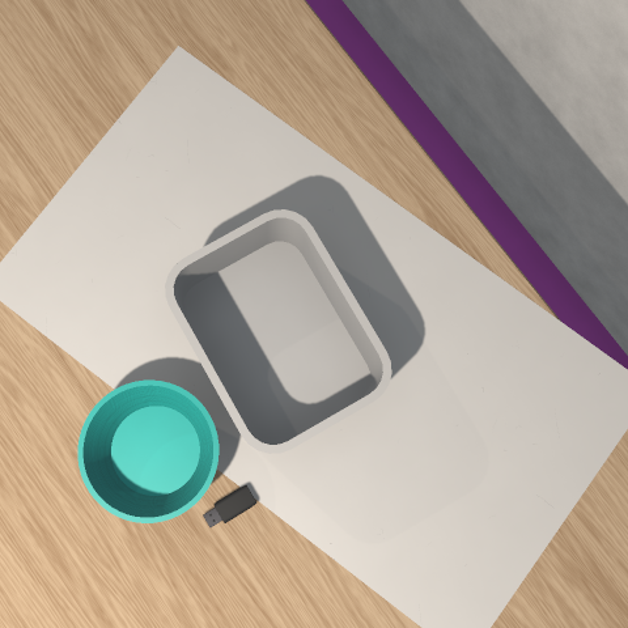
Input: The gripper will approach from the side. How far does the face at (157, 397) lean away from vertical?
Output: 18 deg
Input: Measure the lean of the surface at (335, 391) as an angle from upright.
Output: 90 deg
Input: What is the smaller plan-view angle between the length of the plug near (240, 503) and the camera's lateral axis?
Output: 31 deg
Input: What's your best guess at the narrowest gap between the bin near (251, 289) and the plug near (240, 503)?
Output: 30 mm
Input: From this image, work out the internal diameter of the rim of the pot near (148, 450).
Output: 101 mm
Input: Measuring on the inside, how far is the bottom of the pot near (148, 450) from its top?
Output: 44 mm
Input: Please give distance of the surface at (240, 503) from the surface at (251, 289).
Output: 178 mm
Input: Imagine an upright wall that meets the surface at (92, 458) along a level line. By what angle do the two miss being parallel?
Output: 17 deg
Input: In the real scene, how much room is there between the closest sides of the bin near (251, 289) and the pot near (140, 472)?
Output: 14 mm
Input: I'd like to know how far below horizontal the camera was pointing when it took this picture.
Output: 81 deg
